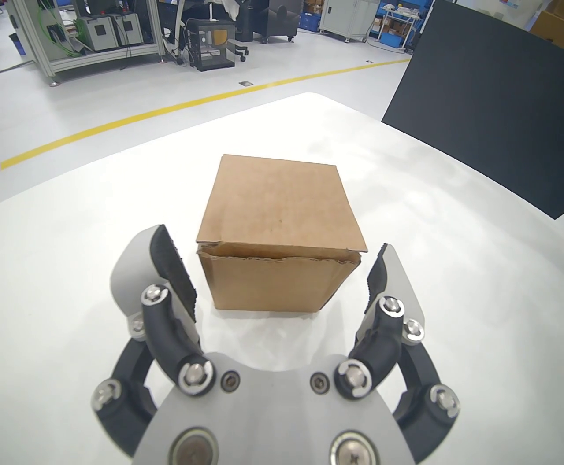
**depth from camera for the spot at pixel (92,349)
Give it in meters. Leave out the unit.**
0.132

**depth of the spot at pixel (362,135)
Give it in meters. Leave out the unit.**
0.355

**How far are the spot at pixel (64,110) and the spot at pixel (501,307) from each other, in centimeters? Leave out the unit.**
253.0

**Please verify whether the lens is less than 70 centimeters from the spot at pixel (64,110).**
No.

